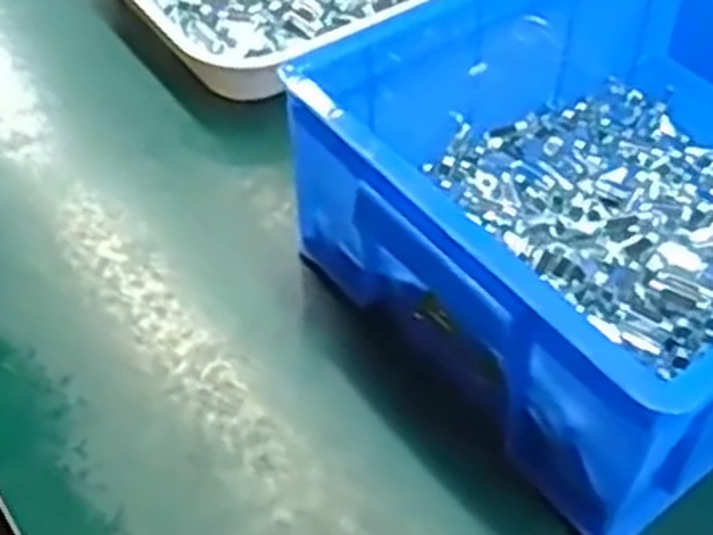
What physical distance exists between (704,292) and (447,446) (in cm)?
15.0

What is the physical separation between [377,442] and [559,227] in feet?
0.47

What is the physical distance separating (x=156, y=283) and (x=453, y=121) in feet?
0.65

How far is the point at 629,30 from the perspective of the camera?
674 mm

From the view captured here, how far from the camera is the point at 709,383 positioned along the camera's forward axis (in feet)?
1.28

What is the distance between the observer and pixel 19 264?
0.60 m

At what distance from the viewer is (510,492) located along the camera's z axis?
50.1cm

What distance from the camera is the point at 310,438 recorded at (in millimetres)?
518

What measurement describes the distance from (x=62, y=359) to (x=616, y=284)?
0.29 metres

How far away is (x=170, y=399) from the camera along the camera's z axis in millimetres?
529

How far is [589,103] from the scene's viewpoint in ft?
2.18

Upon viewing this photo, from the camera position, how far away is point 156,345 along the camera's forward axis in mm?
553

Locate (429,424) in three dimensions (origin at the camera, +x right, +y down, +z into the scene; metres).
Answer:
(0.039, 0.083, 0.537)

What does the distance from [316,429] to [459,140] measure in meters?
0.20

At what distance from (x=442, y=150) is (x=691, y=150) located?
168 millimetres

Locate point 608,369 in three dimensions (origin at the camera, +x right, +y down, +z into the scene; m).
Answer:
(0.099, 0.040, 0.397)

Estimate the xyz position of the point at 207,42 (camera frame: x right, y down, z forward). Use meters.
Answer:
(-0.102, -0.155, 0.704)

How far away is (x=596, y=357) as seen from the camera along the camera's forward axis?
40.1cm
